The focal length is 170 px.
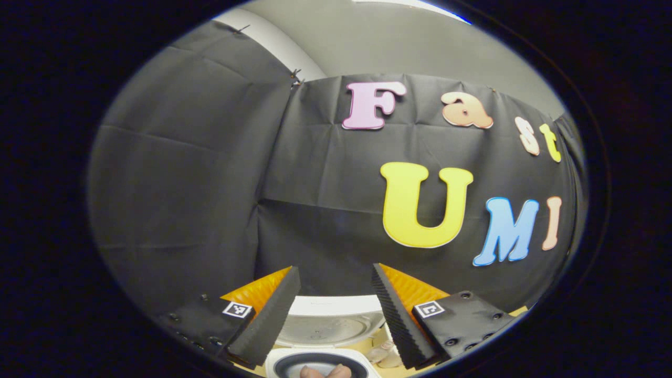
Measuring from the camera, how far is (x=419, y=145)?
58.8 centimetres

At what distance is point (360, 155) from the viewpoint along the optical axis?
2.140 feet

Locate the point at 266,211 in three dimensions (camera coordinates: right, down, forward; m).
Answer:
(-0.325, 0.103, 0.722)

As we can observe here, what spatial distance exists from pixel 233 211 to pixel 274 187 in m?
0.232

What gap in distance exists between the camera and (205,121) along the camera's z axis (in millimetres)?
432

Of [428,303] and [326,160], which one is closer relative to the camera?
[428,303]

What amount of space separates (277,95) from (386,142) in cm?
70.2

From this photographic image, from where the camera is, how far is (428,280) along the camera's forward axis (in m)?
0.477

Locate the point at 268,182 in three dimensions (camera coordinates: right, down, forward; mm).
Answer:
(-338, -51, 767)

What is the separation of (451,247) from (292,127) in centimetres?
95.3

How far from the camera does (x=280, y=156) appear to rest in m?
0.780

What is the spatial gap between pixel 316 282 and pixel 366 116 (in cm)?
84.9

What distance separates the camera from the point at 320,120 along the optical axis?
757mm

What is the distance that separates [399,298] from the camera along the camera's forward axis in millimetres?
80

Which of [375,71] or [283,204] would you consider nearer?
[283,204]

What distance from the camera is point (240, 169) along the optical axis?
62.9 cm

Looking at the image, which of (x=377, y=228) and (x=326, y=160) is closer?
(x=377, y=228)

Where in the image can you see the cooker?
(320, 362)
